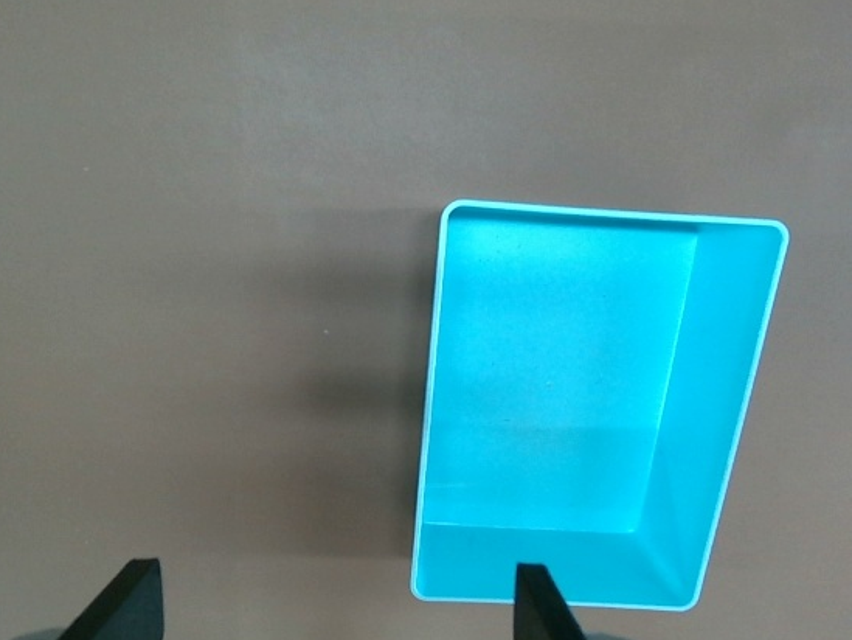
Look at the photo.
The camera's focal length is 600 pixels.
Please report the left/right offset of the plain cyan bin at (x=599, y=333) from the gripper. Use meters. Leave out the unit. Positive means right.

0.206

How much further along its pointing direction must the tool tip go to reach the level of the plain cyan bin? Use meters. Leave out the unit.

0.373

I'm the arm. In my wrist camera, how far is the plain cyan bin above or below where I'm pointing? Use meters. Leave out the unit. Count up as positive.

0.040

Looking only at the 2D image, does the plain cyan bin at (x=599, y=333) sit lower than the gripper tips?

no

